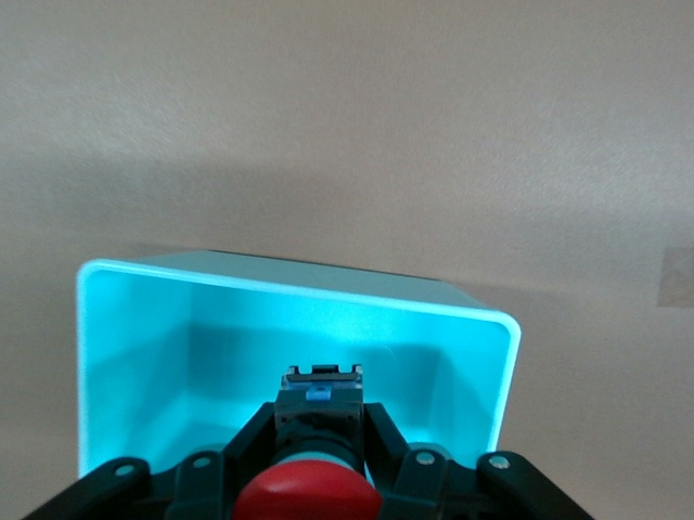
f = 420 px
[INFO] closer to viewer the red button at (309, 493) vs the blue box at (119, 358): the red button
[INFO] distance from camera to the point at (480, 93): 18.7 cm
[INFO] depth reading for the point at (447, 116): 18.9 cm
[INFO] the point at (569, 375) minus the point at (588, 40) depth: 3.0 cm
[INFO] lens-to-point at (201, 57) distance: 18.9 cm
